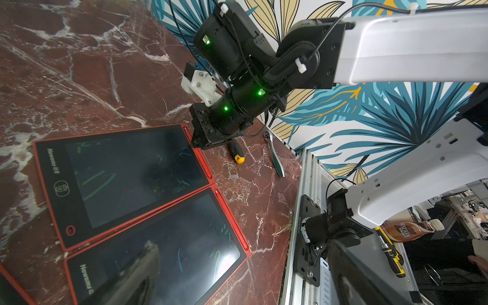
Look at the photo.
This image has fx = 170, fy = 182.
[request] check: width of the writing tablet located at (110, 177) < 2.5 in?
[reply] no
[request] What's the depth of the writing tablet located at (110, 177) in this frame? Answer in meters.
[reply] 0.254 m
